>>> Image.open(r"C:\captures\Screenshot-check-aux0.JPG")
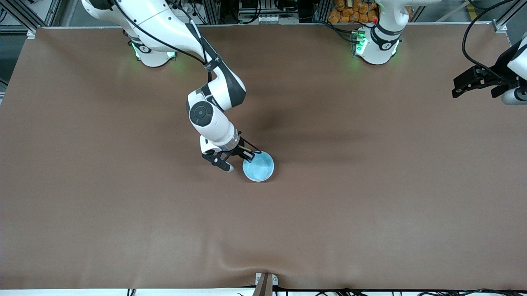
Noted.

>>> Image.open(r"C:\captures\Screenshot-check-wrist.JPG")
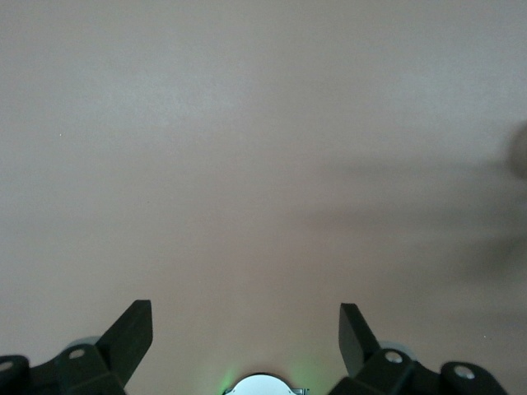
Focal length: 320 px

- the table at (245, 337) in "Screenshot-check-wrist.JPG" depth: 27.3 inches
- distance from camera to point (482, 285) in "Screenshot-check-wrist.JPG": 25.6 inches
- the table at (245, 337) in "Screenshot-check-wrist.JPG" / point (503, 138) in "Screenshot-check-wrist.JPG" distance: 25.4 inches
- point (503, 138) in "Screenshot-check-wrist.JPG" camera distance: 23.1 inches
